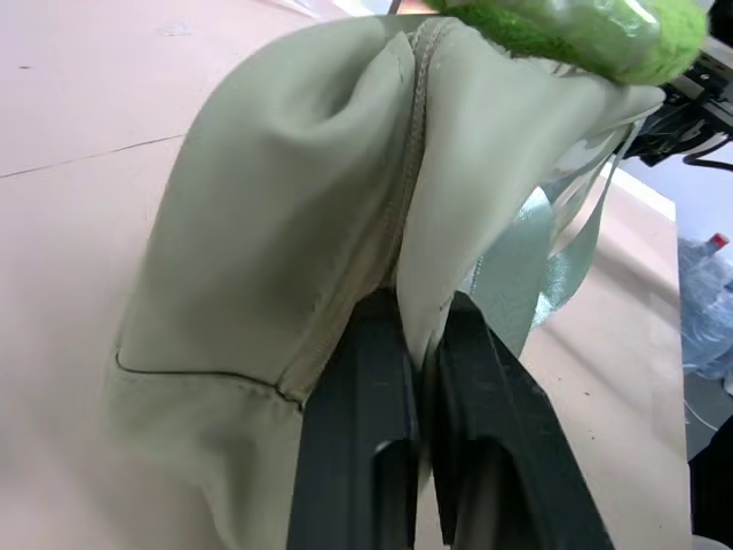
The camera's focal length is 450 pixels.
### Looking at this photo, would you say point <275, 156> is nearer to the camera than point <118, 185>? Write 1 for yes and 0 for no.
1

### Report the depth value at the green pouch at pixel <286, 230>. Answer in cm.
about 8.9 cm

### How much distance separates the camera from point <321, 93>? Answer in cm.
about 8.4 cm

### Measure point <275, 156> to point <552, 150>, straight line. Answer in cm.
about 5.0 cm

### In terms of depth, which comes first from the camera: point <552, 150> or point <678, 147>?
point <552, 150>

